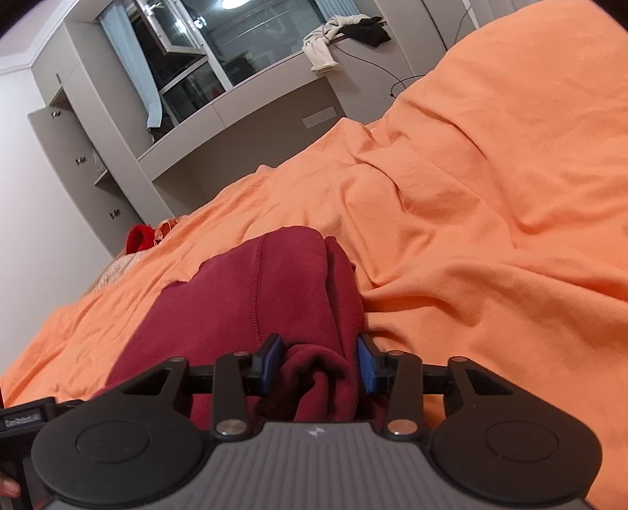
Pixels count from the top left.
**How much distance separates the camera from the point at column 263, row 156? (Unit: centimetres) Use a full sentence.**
The z-distance from the camera to the point at column 263, row 156 is 216.1 centimetres.

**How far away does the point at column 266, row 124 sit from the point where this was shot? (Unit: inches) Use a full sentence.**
The z-distance from the camera to the point at column 266, row 124 is 79.1 inches.

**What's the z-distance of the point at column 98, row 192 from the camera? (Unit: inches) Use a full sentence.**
From where the picture was taken, the point at column 98, row 192 is about 69.9 inches away.

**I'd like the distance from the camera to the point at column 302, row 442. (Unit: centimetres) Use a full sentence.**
The point at column 302, row 442 sits 5.8 centimetres from the camera.

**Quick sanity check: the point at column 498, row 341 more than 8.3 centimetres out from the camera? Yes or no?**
Yes.

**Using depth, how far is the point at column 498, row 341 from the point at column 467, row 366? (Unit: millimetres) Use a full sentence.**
The real-world distance between the point at column 498, row 341 and the point at column 467, row 366 is approximately 61 millimetres.

